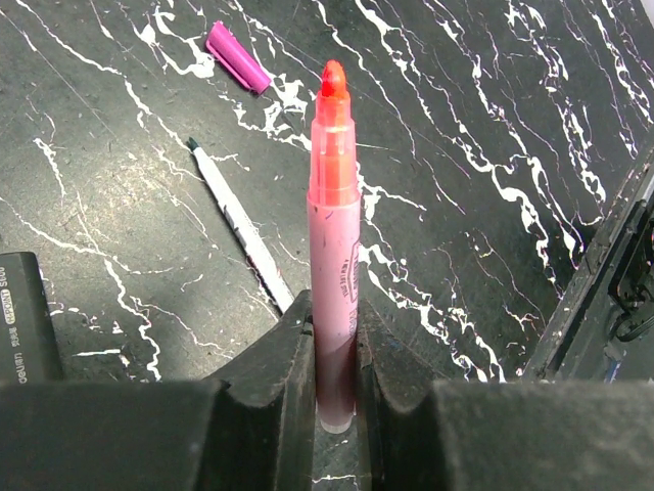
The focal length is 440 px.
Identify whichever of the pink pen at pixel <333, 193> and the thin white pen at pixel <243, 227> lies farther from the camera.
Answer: thin white pen
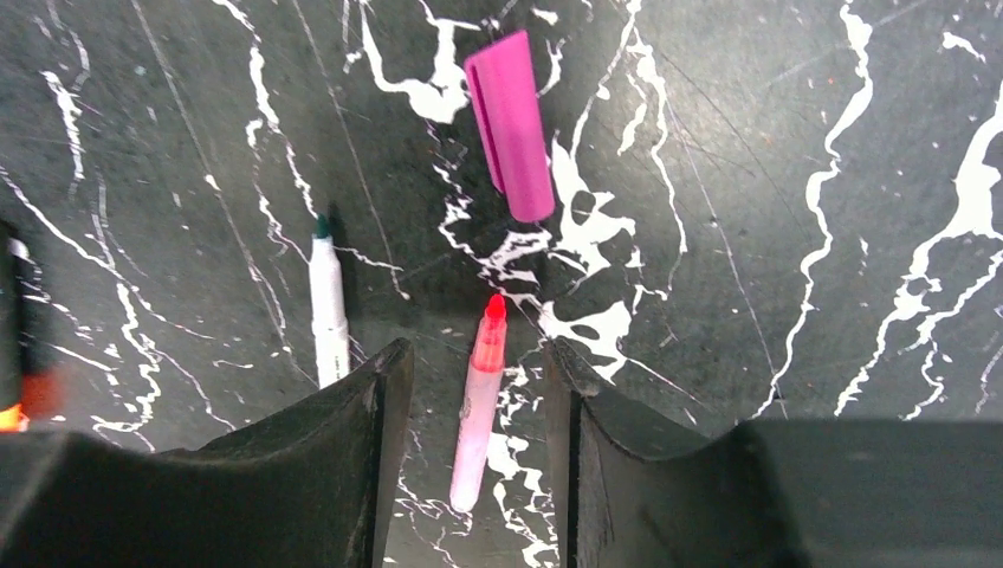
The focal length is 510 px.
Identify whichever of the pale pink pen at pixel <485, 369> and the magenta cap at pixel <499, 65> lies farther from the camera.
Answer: pale pink pen
